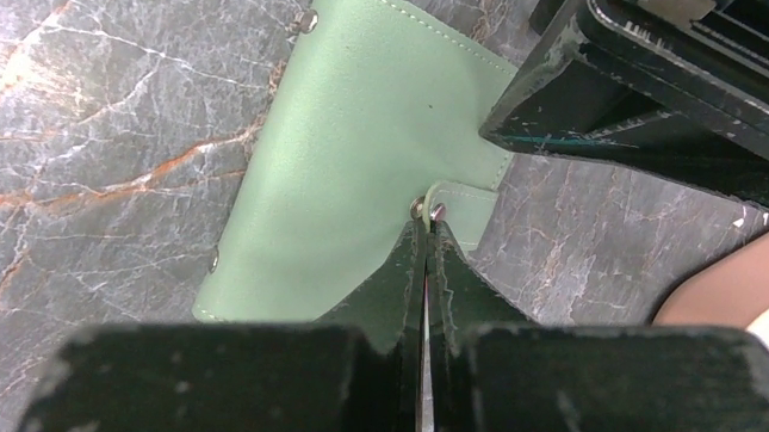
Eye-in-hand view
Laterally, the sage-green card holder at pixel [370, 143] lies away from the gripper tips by 1.7 cm left.
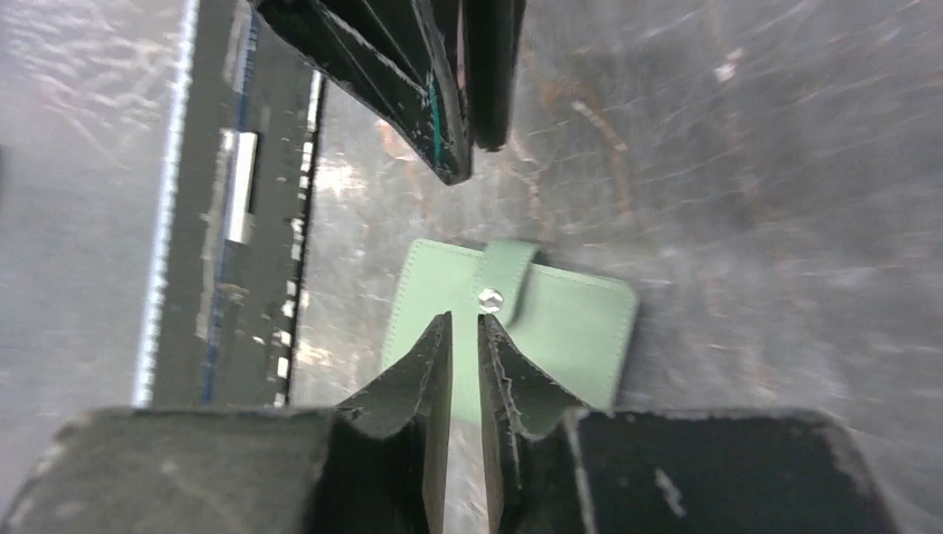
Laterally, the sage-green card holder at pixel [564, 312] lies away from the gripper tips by 4.0 cm right.
